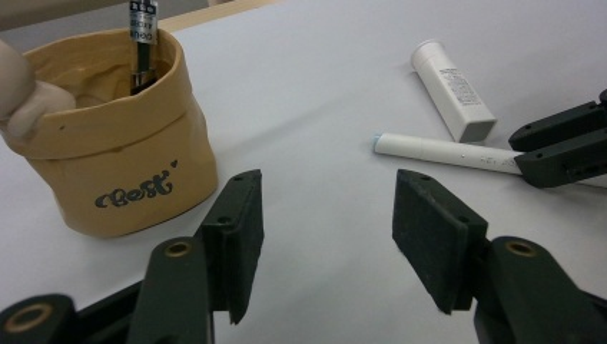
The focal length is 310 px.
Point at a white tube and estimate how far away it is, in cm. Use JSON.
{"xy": [468, 118], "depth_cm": 18.5}
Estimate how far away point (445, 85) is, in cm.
20.7
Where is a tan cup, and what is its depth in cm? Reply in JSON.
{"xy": [119, 152], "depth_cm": 12.5}
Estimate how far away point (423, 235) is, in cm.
8.5
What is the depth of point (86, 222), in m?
0.144
